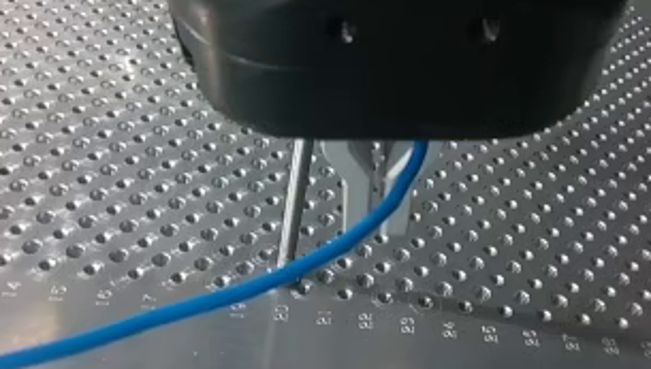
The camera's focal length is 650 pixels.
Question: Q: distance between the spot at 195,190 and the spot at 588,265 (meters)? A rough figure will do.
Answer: 0.22 meters

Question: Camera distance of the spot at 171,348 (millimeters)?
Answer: 278 millimeters

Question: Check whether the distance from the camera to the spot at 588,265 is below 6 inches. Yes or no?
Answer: no

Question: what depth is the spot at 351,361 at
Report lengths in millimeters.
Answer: 285 millimeters

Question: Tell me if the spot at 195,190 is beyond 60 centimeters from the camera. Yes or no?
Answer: no

